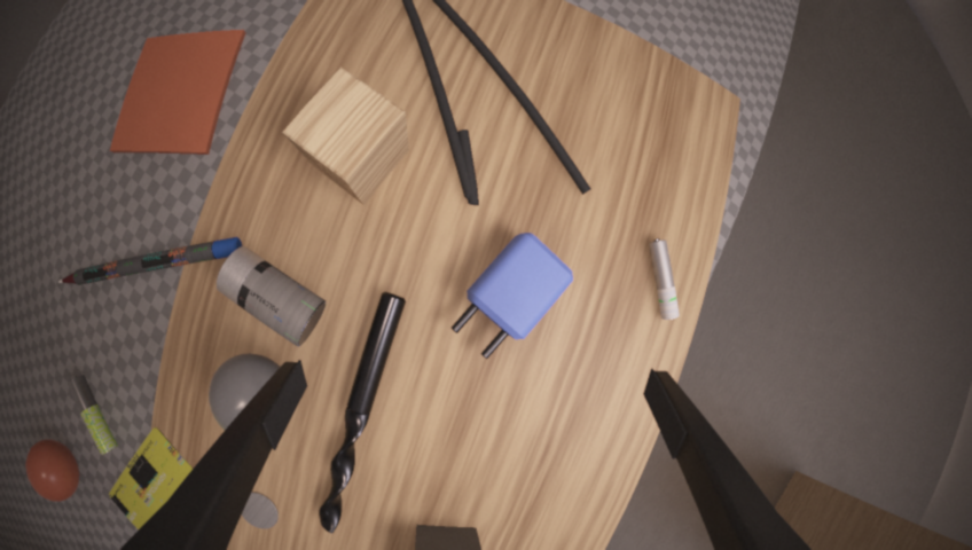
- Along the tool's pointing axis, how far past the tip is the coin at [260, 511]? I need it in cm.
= 2
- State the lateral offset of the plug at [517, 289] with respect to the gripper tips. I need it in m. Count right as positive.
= +0.02
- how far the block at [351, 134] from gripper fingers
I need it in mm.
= 104
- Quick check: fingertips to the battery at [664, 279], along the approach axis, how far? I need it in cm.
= 10
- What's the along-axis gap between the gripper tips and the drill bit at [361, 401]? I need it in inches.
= 2
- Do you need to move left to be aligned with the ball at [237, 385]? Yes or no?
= Yes.
